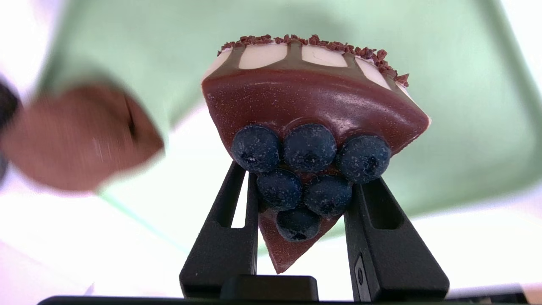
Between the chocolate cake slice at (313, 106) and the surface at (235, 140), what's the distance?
0.025 metres.
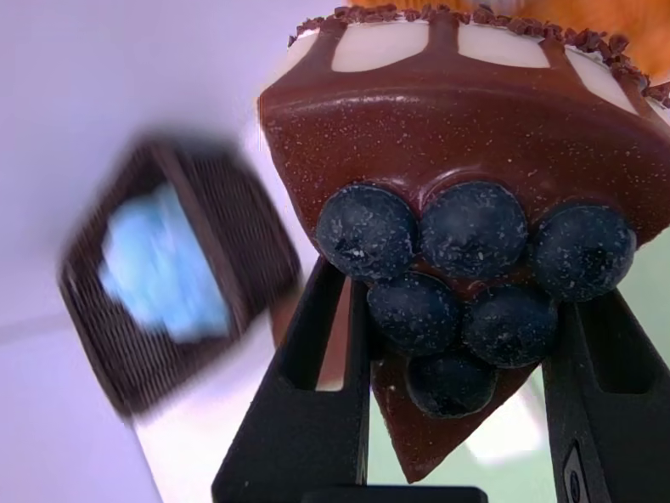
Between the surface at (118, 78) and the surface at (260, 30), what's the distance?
0.106 metres.
